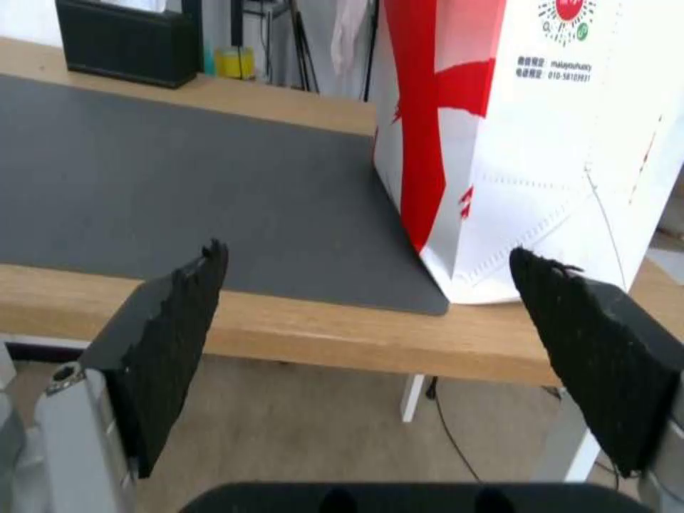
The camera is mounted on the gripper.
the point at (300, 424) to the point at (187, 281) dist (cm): 116.2
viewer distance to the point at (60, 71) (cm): 62.4
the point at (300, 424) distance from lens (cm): 117.2
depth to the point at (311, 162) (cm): 50.5
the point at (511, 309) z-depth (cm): 32.8
